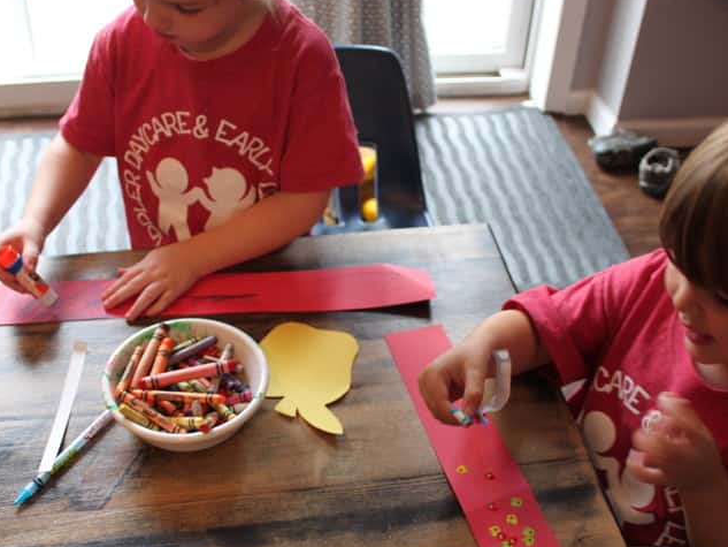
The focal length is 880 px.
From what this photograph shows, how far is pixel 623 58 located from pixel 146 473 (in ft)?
7.12

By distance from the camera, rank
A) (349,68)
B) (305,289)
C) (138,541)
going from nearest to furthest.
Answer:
(138,541) < (305,289) < (349,68)

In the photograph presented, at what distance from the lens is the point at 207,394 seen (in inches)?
33.7

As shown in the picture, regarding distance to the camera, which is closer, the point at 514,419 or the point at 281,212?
the point at 514,419

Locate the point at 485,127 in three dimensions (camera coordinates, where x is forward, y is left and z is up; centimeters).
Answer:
(282, -39, 47)

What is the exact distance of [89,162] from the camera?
124 cm

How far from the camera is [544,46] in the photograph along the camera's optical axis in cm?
281

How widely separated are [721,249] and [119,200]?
6.54ft

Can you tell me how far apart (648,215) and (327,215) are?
1.25 metres

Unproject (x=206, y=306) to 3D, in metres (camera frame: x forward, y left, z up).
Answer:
(0.99, 0.18, -0.04)

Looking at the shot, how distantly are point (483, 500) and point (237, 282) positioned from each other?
1.31 ft

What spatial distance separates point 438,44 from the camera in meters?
3.03

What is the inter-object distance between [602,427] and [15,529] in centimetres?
60

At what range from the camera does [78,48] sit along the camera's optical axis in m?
2.84

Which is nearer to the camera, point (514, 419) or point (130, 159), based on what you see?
point (514, 419)

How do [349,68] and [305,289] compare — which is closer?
[305,289]

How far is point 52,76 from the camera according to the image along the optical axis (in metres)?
2.79

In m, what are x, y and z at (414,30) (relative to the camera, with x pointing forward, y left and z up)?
(2.66, -0.15, 0.74)

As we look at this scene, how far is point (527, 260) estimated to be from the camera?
2.30 metres

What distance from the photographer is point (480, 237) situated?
1.09 metres

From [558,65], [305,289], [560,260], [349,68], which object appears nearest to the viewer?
[305,289]

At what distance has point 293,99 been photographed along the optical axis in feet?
3.71

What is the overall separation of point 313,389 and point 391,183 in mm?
739
